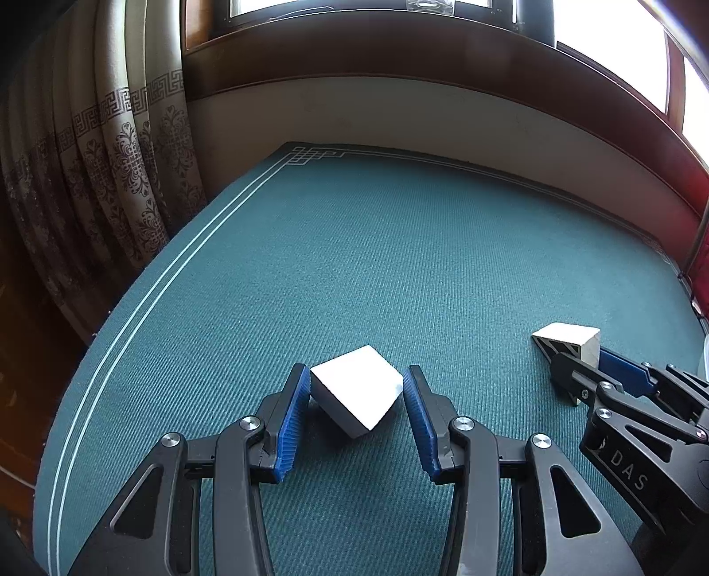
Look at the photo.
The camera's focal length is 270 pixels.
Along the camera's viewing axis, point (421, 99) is 30.1 cm out.
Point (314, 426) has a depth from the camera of 11.9 cm.
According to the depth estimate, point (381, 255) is 20.2 cm from the camera.
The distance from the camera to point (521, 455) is 6.3 cm.
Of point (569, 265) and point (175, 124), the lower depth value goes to point (569, 265).
